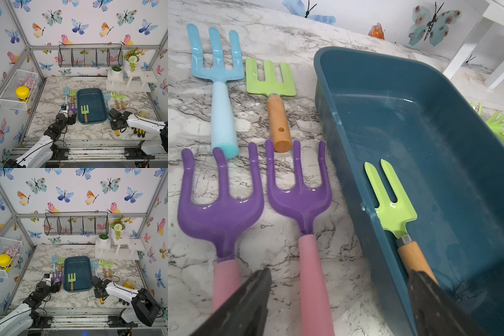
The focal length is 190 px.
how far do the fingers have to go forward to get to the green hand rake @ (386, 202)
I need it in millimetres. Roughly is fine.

128 mm

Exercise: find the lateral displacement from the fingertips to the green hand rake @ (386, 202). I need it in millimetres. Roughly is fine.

Right: 60 mm

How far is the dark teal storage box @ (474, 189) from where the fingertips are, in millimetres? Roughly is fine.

287 mm

